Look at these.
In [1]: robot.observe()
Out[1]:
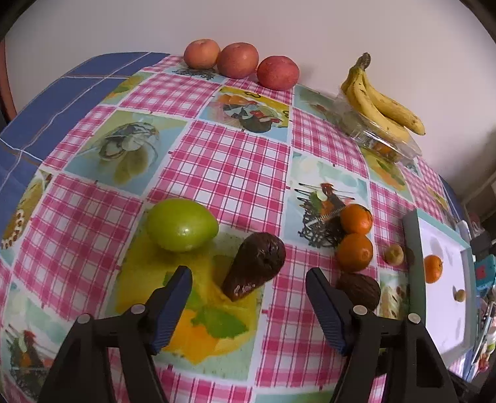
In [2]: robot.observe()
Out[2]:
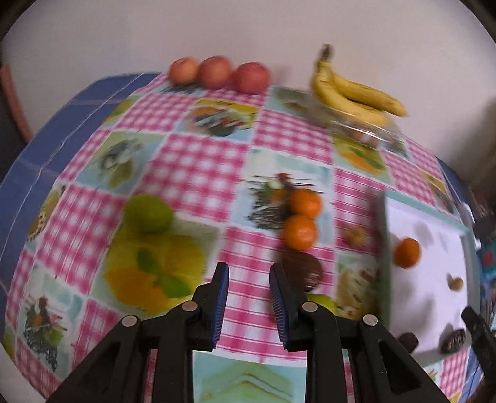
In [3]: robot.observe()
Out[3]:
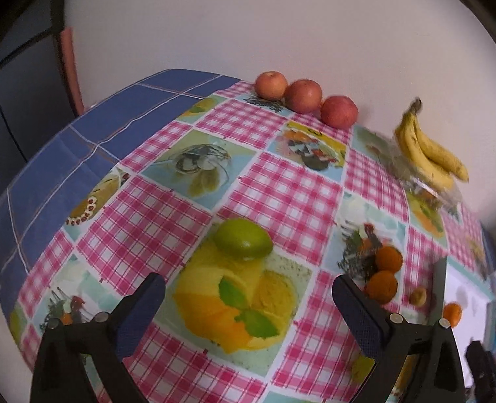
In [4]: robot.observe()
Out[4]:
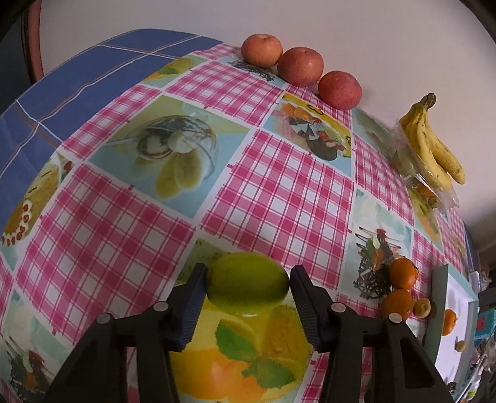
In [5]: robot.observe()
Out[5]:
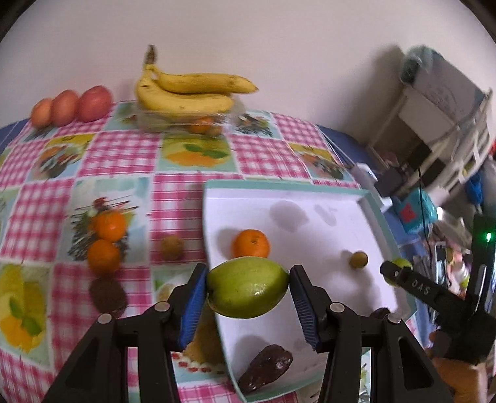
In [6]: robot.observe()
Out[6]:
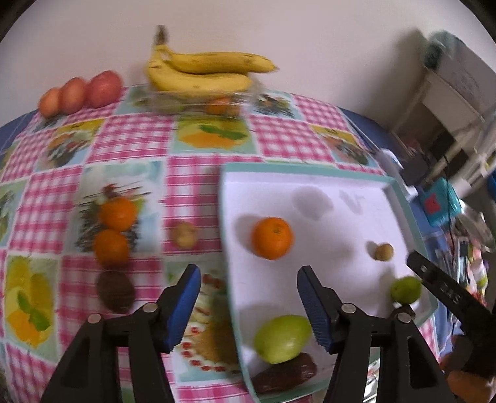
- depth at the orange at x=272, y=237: 17.2 centimeters.
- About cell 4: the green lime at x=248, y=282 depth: 9.6 centimeters.
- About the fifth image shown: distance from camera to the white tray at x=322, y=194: 30.2 centimeters.
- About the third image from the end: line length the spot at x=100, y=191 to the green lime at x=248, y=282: 13.0 centimeters.
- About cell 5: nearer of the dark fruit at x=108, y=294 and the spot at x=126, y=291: The dark fruit at x=108, y=294.
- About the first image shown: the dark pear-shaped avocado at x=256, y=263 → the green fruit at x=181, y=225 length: 5.6 centimeters.
